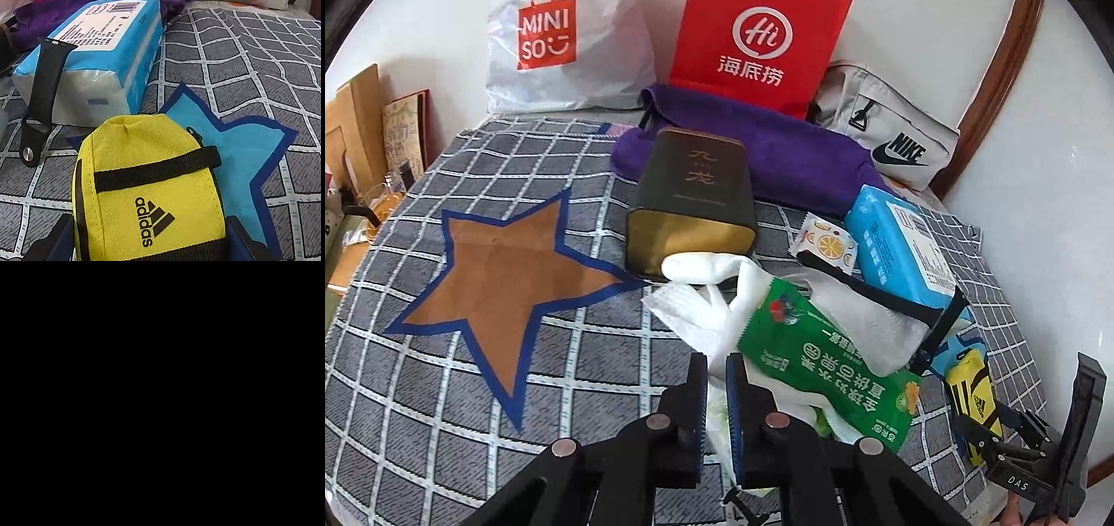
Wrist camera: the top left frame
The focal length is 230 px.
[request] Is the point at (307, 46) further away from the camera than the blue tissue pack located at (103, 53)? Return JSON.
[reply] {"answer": true}
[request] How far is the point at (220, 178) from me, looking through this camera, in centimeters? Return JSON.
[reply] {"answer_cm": 13.2}
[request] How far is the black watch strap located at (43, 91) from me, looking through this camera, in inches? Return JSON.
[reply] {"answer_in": 5.4}
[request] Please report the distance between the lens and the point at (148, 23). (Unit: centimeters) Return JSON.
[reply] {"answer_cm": 19.8}
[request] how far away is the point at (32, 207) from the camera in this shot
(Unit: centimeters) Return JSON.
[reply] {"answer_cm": 12.8}
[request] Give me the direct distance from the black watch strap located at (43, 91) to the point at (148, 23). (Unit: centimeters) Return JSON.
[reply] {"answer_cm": 11.5}
